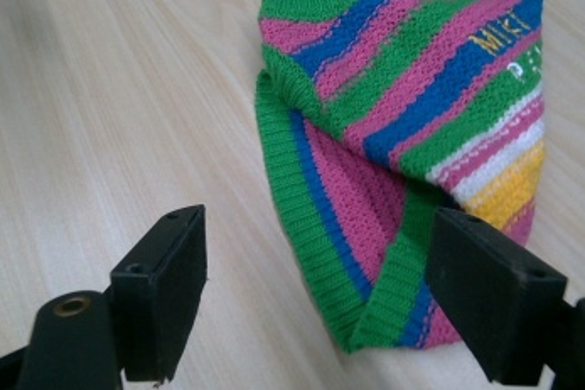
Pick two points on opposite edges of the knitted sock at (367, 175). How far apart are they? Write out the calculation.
Actual size ~ 11.1 cm
Edges: (268, 175), (538, 175)
Apparent size = 538 - 268 = 270 px
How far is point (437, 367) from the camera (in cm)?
14.1
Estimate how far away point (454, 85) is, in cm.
16.1
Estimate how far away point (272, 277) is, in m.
0.158
